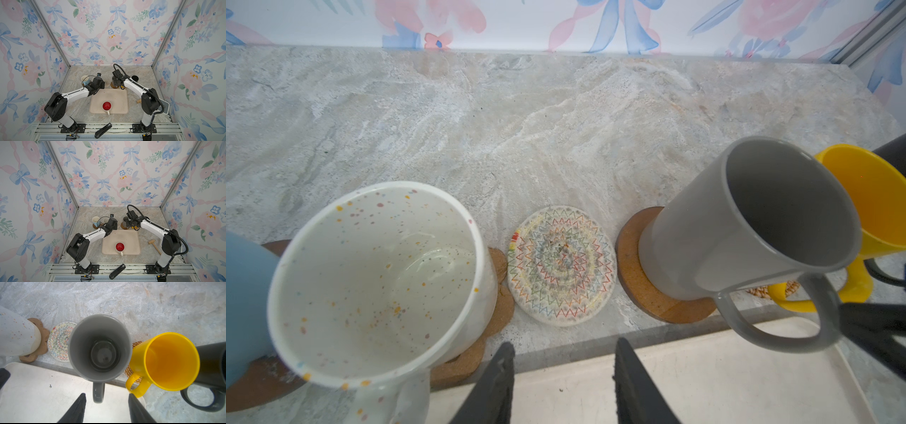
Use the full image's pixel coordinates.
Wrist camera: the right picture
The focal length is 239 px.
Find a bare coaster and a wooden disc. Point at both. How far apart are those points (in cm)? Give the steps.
Bare coaster: pixel (561, 265), depth ~ 22.1 cm
Wooden disc: pixel (631, 264), depth ~ 22.6 cm
Offset across the image ~ 6.6 cm
Depth offset = 22.6 - 22.1 = 0.5 cm
Distance = sqrt(offset across the image**2 + depth offset**2) = sqrt(6.6**2 + 0.5**2) = 6.6 cm
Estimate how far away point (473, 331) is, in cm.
14.1
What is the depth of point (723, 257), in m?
0.137
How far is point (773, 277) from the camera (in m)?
0.130
